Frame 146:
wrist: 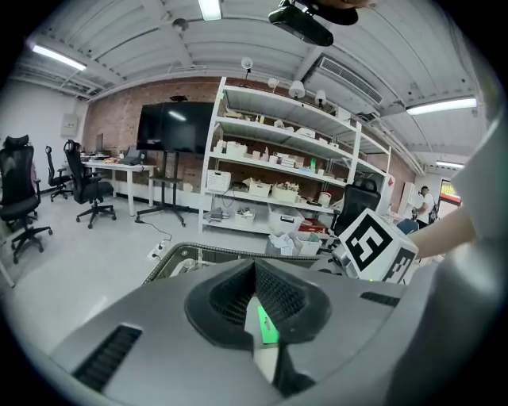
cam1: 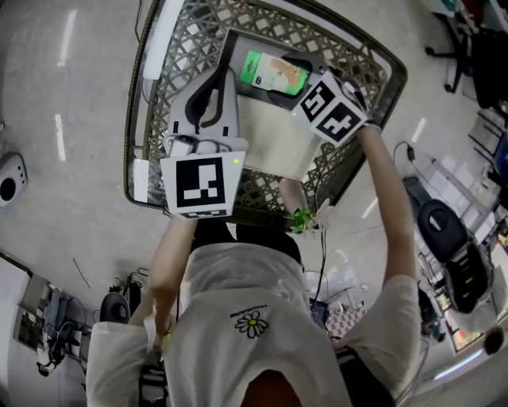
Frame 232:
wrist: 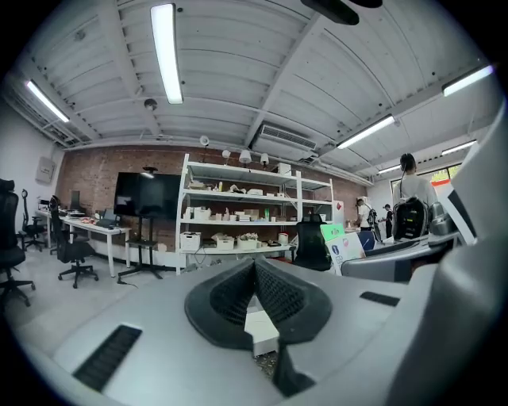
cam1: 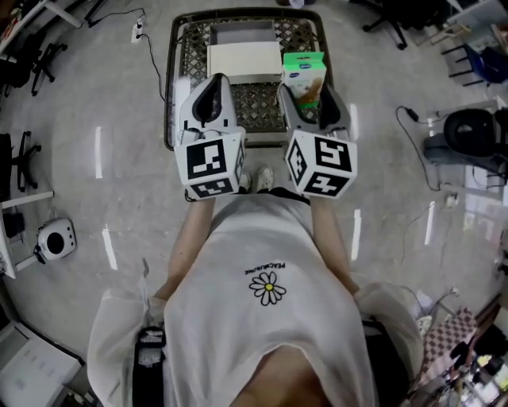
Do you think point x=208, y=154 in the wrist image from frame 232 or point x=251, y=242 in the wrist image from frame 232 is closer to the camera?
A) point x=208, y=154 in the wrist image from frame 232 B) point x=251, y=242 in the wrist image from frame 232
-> B) point x=251, y=242 in the wrist image from frame 232
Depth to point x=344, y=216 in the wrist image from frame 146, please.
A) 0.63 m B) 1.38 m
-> B) 1.38 m
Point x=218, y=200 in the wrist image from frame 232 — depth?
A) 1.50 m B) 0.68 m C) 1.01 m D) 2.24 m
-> D) 2.24 m
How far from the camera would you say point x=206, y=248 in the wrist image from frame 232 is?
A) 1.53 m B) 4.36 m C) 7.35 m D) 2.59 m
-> A) 1.53 m
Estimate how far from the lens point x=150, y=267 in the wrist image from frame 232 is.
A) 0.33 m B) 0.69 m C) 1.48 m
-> C) 1.48 m
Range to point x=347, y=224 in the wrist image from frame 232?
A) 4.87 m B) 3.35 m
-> B) 3.35 m
